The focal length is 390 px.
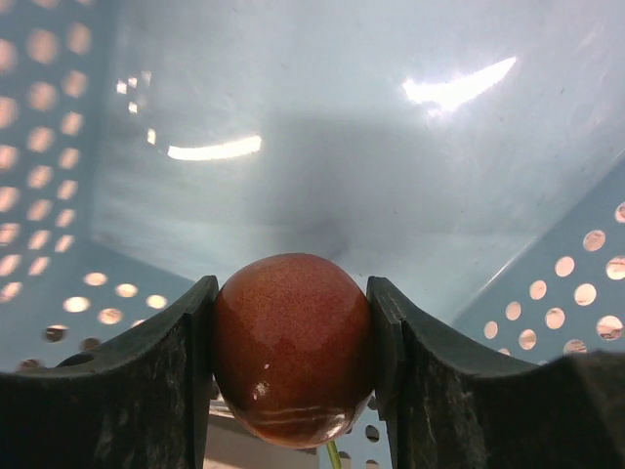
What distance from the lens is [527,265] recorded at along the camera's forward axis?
173 millimetres

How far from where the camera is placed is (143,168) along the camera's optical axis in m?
0.17

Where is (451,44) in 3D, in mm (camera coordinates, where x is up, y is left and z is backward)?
(65, -46, -128)

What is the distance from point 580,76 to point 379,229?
0.301ft

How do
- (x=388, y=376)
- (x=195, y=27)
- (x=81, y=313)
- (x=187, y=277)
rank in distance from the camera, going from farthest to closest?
(x=187, y=277) > (x=81, y=313) > (x=195, y=27) > (x=388, y=376)

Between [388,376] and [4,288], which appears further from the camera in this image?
[4,288]

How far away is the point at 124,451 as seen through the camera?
0.07m

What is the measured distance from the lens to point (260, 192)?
168mm

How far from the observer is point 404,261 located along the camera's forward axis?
0.18m

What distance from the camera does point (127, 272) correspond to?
184 mm

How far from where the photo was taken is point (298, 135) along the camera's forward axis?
5.96 inches

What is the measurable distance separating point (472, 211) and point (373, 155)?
0.165ft

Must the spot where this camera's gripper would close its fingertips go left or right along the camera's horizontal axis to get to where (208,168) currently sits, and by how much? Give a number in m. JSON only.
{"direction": "left", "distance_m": 0.038}

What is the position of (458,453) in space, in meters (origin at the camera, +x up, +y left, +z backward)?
(-0.037, -0.025, -0.065)

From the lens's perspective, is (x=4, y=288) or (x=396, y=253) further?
(x=396, y=253)

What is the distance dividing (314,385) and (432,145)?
0.10 m

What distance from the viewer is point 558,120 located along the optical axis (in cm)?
14.0

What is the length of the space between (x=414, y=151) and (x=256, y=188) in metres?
0.07

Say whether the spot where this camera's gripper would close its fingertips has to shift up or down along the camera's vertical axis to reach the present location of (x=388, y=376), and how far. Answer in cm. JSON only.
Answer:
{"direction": "down", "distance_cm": 2.0}

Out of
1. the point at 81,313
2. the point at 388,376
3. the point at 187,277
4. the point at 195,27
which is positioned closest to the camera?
the point at 388,376

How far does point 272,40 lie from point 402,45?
0.146 ft

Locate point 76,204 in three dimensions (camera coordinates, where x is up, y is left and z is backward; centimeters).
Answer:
(1.3, 10.1, -16.1)

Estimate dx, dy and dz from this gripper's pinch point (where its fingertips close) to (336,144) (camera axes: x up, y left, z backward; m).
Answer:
(0.055, -0.016, -0.003)

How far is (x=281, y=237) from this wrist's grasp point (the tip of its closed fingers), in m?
0.04

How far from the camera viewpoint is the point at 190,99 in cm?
14.6

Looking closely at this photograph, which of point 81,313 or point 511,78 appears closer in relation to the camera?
point 511,78

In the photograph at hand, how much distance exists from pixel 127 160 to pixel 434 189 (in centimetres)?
13.1
